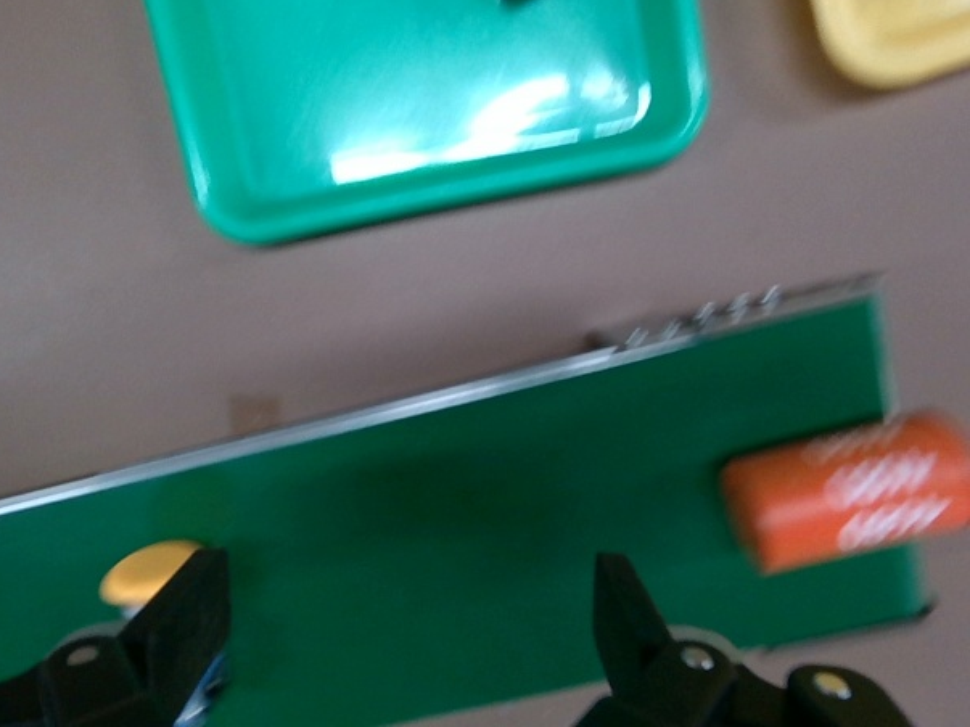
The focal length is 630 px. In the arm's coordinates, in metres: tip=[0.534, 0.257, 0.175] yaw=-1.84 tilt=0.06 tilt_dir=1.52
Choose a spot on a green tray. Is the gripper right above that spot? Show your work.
Green tray: at (353, 90)
Spot straight below the gripper: (445, 449)
Offset right in the image ≈ -0.050 m
Offset up in the image ≈ 0.169 m
Image right, in the arm's axes = (cos(yaw), sin(yaw)) = (cos(-1.84), sin(-1.84)) = (-0.266, -0.964)
Image up, in the arm's axes = (-sin(yaw), cos(yaw)) = (0.964, -0.266)
Move = offset right × image right + offset up × image up = -0.050 × (-0.266, -0.964) + 0.169 × (0.964, -0.266) = (0.176, 0.003) m
New position = tip + move = (0.534, 0.257) + (0.176, 0.003) = (0.710, 0.260) m
Distance to move = √(0.176² + 0.003²) = 0.176 m
Lined up (within 0.02 m)? 0.176 ≥ 0.02, so no
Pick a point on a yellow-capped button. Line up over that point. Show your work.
Yellow-capped button: at (131, 583)
Spot straight below the gripper: (445, 449)
Offset right in the image ≈ -0.141 m
Offset up in the image ≈ -0.059 m
Image right, in the arm's axes = (cos(yaw), sin(yaw)) = (cos(-1.84), sin(-1.84)) = (-0.266, -0.964)
Image up, in the arm's axes = (-sin(yaw), cos(yaw)) = (0.964, -0.266)
Move = offset right × image right + offset up × image up = -0.141 × (-0.266, -0.964) + (-0.059) × (0.964, -0.266) = (-0.019, 0.152) m
New position = tip + move = (0.534, 0.257) + (-0.019, 0.152) = (0.515, 0.409) m
Distance to move = √((-0.019)² + 0.152²) = 0.153 m
Lined up before moving (within 0.02 m)? 0.153 ≥ 0.02, so no
